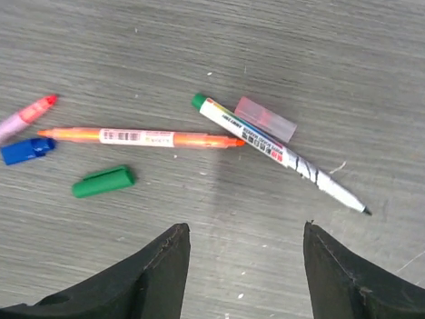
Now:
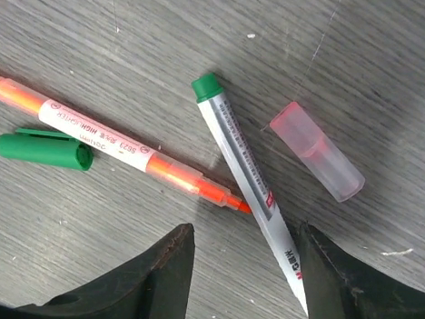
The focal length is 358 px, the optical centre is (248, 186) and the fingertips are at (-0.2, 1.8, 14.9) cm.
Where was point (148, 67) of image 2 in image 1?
[158, 110]
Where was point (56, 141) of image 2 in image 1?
[110, 174]
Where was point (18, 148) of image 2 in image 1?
[86, 187]
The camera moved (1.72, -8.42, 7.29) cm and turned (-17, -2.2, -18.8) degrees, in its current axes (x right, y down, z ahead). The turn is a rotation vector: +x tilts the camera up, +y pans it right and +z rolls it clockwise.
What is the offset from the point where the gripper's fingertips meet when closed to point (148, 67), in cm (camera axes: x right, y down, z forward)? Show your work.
Match in image 1: (158, 110)
Lens distortion: small
With the camera's turn undone = (158, 110) rotated by (17, 2.2, 18.8) degrees = (213, -37)
Parallax in y = -37 - 67 = -104 px
Pixels from centre = -37 - 186 = -223 px
Depth = (focal length * move down - pixels from centre * move ahead) / parallax = (358 * (-8.42) - (-223) * 7.29) / (-104) = (-3014.36 - (-1625.67)) / (-104) = -1388.69 / (-104) = 13.4 cm
Right of the camera = (x - centre x) * depth / focal length = (148 - 248) * 13.4 / 358 = -3.7 cm
Down from the camera = (y - centre y) * depth / focal length = (67 - 186) * 13.4 / 358 = -4.5 cm
From the fingertips = (right, down, depth) - fingertips = (-3.7, -4.5, 13.4) - (-0.2, 1.8, 14.9) = (-3.5, -6.3, -1.5) cm
If I closed now, would that point be between the fingertips? no
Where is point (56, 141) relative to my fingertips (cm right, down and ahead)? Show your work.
Match in image 1: (110, 174)
Lens distortion: small
With the camera's turn undone = (110, 174) rotated by (17, 2.2, 18.8) degrees = (146, 20)
Parallax in y = 20 - 141 = -121 px
Pixels from centre = 20 - 186 = -166 px
Depth = (focal length * move down - pixels from centre * move ahead) / parallax = (358 * (-8.42) - (-166) * 7.29) / (-121) = (-3014.36 - (-1210.14)) / (-121) = -1804.22 / (-121) = 14.9 cm
Right of the camera = (x - centre x) * depth / focal length = (56 - 248) * 14.9 / 358 = -8.0 cm
Down from the camera = (y - centre y) * depth / focal length = (141 - 186) * 14.9 / 358 = -1.9 cm
From the fingertips = (right, down, depth) - fingertips = (-8.0, -1.9, 14.9) - (-0.2, 1.8, 14.9) = (-7.8, -3.7, 0.0) cm
If I closed now, would that point be between the fingertips? no
